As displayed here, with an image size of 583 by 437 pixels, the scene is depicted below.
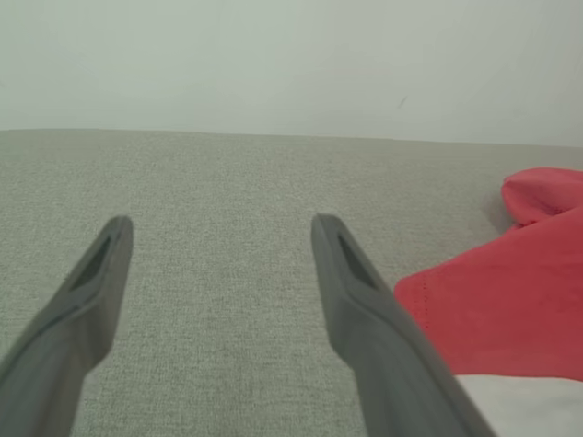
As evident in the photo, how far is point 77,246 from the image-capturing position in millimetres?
287

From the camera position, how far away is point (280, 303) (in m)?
0.269

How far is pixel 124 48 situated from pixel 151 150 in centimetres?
24.3

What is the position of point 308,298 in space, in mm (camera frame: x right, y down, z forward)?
(9, 48, 275)

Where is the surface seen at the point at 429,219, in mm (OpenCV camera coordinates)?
(104, 1, 363)

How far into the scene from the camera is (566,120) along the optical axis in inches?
29.82

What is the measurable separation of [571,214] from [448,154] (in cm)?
22.5

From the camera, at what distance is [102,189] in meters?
0.350

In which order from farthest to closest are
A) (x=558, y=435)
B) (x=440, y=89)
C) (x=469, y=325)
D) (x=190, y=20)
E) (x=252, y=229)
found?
(x=440, y=89), (x=190, y=20), (x=252, y=229), (x=469, y=325), (x=558, y=435)

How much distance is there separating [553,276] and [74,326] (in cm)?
25.5

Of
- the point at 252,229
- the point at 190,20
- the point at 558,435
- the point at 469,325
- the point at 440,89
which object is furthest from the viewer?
the point at 440,89

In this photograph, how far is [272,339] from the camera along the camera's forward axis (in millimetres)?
248

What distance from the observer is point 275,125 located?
0.675 metres

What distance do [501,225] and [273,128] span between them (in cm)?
38.6

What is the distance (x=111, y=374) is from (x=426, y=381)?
7.45 inches

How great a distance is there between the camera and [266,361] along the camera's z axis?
237 millimetres

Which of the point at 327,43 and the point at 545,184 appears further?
the point at 327,43

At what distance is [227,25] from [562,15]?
0.463 m

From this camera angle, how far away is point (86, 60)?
1.899 feet

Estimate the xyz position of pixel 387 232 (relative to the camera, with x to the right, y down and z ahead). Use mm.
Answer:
(68, 10, 340)

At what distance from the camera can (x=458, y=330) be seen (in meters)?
0.247

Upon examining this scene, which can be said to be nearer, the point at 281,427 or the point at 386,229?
the point at 281,427

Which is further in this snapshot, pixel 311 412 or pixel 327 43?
pixel 327 43
